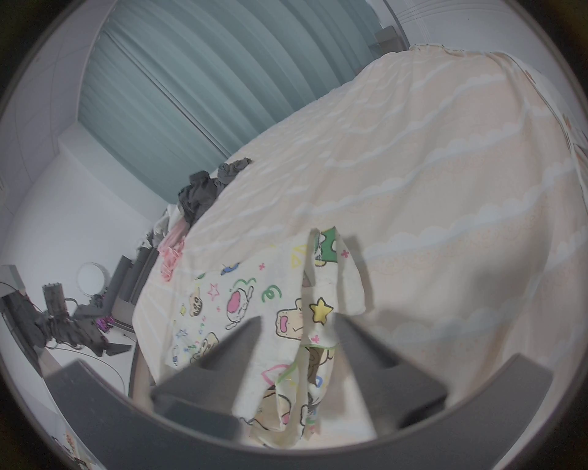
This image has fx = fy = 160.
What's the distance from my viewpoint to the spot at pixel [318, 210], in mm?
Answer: 217 millimeters
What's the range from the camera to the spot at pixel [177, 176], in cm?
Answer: 177.2 centimeters
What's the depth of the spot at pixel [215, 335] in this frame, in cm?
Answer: 15.7 centimeters
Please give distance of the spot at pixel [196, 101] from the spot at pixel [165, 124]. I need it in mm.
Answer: 505 millimeters
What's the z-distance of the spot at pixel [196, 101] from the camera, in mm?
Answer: 1015 millimeters
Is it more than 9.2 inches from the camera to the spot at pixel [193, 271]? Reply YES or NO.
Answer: YES
